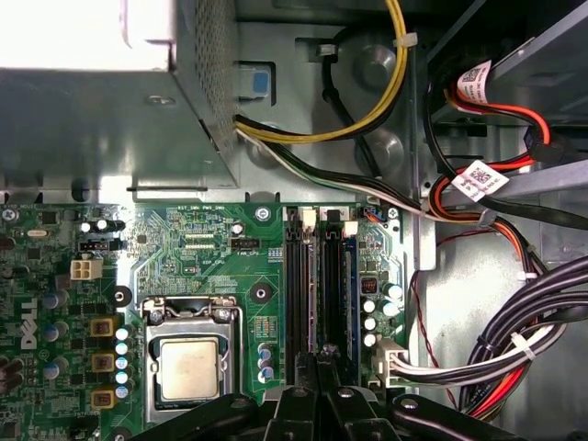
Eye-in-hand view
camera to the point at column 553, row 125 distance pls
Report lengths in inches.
Around 8.5 inches

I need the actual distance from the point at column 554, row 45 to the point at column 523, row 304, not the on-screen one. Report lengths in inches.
Around 4.0 inches

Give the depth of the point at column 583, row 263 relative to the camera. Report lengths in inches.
Around 5.8 inches

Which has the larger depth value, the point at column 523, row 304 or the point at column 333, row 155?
The point at column 333, row 155

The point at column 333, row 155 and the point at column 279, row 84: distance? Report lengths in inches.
Around 2.1 inches

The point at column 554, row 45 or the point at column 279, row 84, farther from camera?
The point at column 279, row 84

